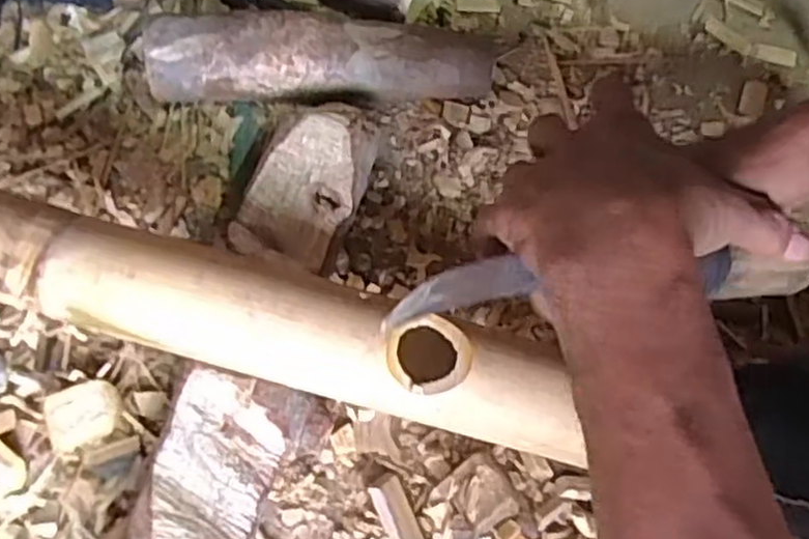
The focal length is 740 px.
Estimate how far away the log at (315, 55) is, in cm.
55.0
